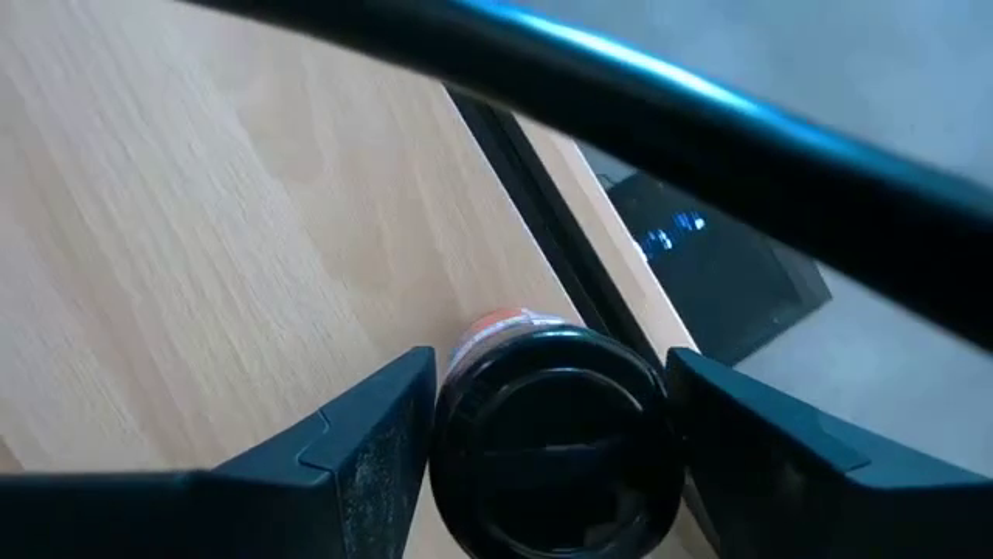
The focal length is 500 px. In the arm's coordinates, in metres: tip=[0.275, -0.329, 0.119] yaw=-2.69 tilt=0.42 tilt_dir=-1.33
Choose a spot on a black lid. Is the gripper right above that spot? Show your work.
Black lid: at (556, 460)
Where the gripper would land: (554, 366)
Error right in the picture ≈ -0.004 m
Error up in the picture ≈ -0.013 m
Picture right, in the arm's axes = (cos(yaw), sin(yaw)) = (cos(-2.69), sin(-2.69)) = (-0.900, -0.436)
Picture up, in the arm's axes = (-sin(yaw), cos(yaw)) = (0.436, -0.900)
Move = error right × picture right + error up × picture up = -0.004 × (-0.900, -0.436) + (-0.013) × (0.436, -0.900) = (-0.002, 0.013) m
New position = tip + move = (0.275, -0.329) + (-0.002, 0.013) = (0.273, -0.316) m
Distance to move = √((-0.002)² + 0.013²) = 0.013 m
Lined up (within 0.02 m)? 0.013 < 0.02, so yes
